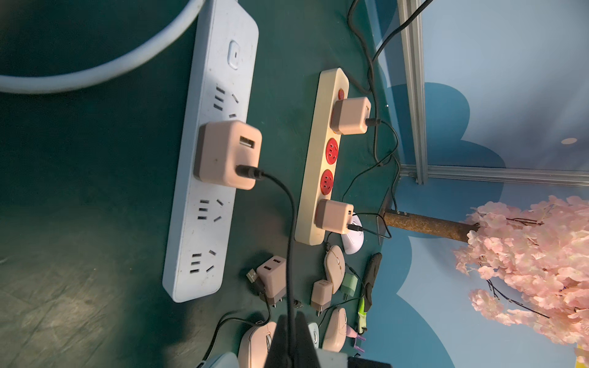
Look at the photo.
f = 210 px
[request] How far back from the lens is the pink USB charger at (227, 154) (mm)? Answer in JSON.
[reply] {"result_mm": 130}
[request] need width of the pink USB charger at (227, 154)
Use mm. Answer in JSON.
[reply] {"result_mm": 49}
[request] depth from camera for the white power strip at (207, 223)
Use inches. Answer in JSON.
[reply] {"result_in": 6.8}
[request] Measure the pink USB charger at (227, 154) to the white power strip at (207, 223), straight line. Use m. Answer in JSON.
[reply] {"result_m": 0.068}
